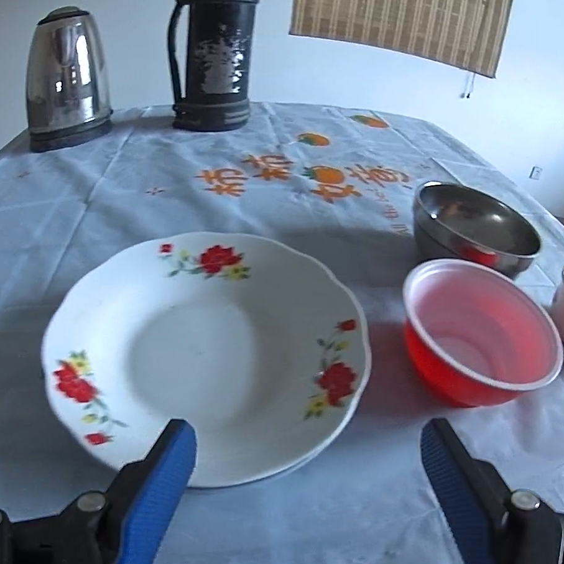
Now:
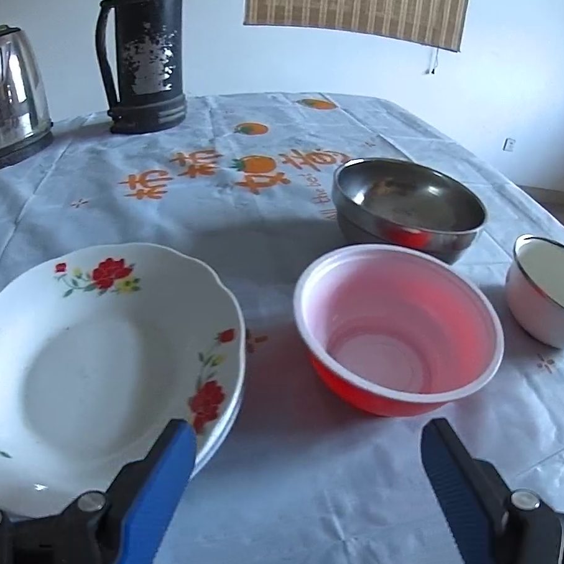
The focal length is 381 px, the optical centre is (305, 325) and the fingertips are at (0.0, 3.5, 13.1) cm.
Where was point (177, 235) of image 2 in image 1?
[263, 232]
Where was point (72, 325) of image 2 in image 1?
[178, 304]
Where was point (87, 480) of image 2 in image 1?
[211, 452]
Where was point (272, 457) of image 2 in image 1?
[376, 435]
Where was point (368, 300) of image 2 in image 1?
[447, 308]
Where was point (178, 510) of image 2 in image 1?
[294, 481]
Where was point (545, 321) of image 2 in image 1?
out of view
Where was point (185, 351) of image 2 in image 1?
[299, 338]
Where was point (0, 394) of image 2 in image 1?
[105, 364]
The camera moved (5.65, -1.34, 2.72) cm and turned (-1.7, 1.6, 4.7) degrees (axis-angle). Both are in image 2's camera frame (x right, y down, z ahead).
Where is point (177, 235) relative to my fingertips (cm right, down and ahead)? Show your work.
In image 1: (263, 232)
Lens distortion: too large to triangulate
Estimated depth ≈ 31.2 cm
Right of the camera ≈ -11.2 cm
Down from the camera ≈ -7.9 cm
Offset = (right, down, depth) - fingertips = (-11.2, -7.9, 31.2) - (0.0, 3.5, 13.1) = (-11.2, -11.4, 18.1) cm
Is that point where the fingertips would close? no
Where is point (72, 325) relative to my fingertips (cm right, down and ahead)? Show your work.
In image 1: (178, 304)
Lens distortion: too large to triangulate
Estimated depth ≈ 20.9 cm
Right of the camera ≈ -14.8 cm
Down from the camera ≈ 0.0 cm
Offset = (right, down, depth) - fingertips = (-14.8, 0.0, 20.9) - (0.0, 3.5, 13.1) = (-14.8, -3.5, 7.8) cm
Is that point where the fingertips would close? no
